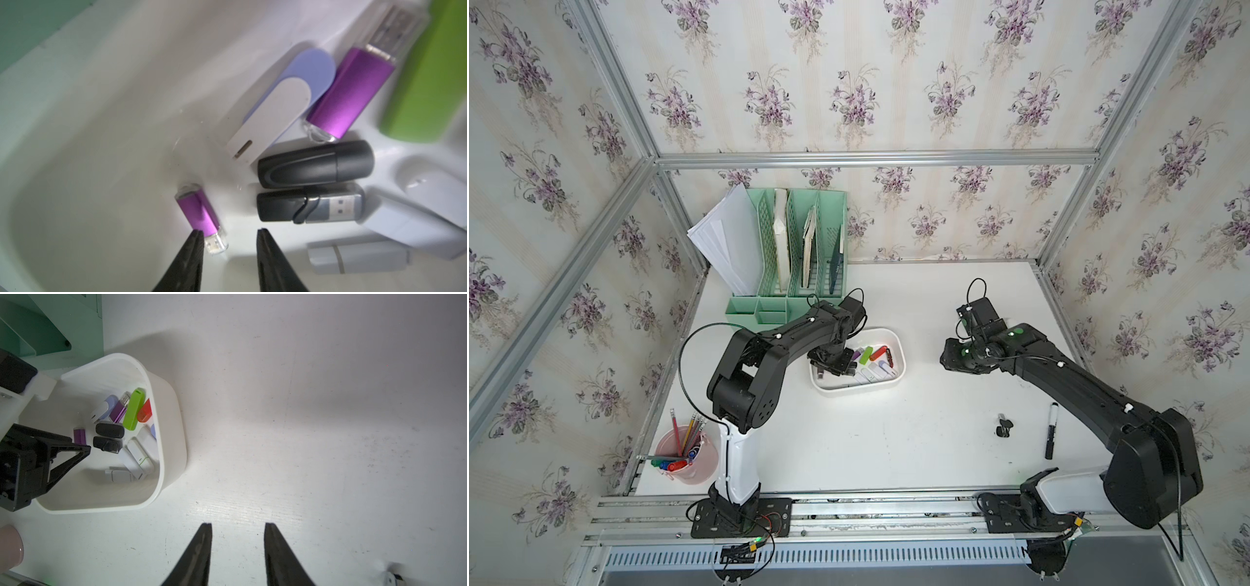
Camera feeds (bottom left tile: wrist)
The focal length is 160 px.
Where is the small purple usb flash drive at (80,436) left-right relative to the gripper fingers, and how far?
A. 26 centimeters right
B. 26 centimeters left

B

What advance is still needed to bring the fingertips level with the small purple usb flash drive at (80,436)?
A. 5 centimeters
B. 18 centimeters
C. 10 centimeters

B

